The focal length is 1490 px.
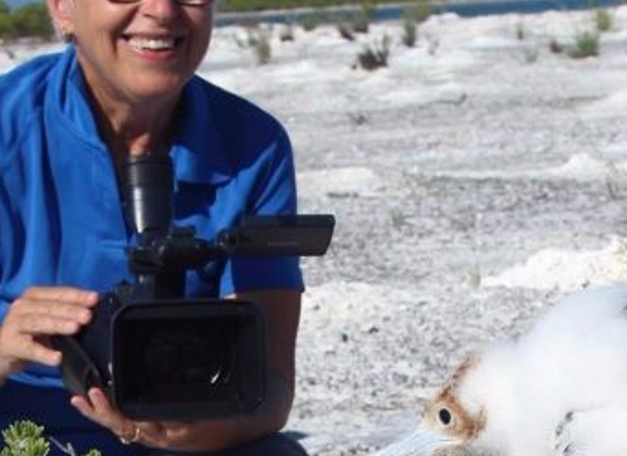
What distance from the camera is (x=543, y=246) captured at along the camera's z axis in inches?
232

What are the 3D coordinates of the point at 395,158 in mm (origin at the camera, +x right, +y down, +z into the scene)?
(473, -404, 8643)

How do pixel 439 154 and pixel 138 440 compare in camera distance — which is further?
pixel 439 154

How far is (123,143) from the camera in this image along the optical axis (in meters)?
2.48

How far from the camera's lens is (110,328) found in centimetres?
188

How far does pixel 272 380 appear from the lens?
2.38 metres

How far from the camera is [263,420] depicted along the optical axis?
91.8 inches

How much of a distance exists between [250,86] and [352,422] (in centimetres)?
953

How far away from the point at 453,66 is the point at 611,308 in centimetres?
1241

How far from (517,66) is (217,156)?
11822mm

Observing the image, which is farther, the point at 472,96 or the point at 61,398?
the point at 472,96

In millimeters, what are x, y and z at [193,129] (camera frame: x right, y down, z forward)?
(-199, -164, 2462)

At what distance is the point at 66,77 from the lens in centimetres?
245

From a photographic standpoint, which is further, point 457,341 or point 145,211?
point 457,341

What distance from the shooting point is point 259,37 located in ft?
54.5

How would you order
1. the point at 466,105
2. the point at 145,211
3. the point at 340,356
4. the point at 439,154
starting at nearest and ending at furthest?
the point at 145,211
the point at 340,356
the point at 439,154
the point at 466,105

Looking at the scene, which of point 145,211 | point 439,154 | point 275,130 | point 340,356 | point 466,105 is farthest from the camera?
point 466,105

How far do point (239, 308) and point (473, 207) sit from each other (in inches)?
193

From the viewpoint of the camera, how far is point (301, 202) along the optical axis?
283 inches

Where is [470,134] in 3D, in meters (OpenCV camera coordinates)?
(1.00, -0.60, 9.53)

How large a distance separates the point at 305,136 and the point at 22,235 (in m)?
7.70

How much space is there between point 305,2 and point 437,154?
34.1m

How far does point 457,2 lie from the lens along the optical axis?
46403 mm
